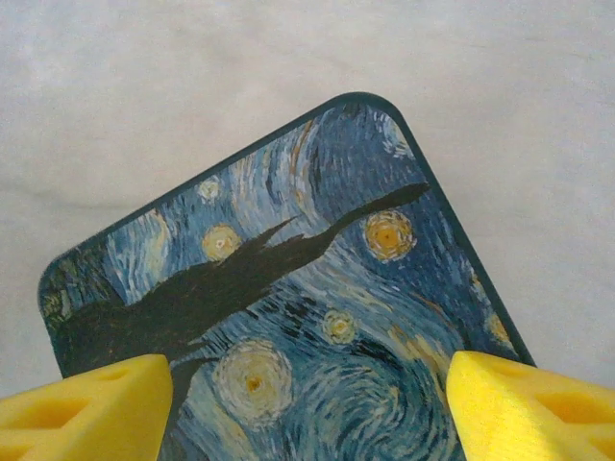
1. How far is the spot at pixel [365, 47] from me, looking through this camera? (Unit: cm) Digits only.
17.6
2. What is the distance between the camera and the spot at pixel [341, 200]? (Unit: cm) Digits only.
9.8
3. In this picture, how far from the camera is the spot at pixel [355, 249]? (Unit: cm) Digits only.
9.7
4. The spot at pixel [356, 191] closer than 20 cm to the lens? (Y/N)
Y
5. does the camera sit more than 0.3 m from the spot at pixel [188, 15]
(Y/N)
N
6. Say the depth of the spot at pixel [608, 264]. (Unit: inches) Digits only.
5.9
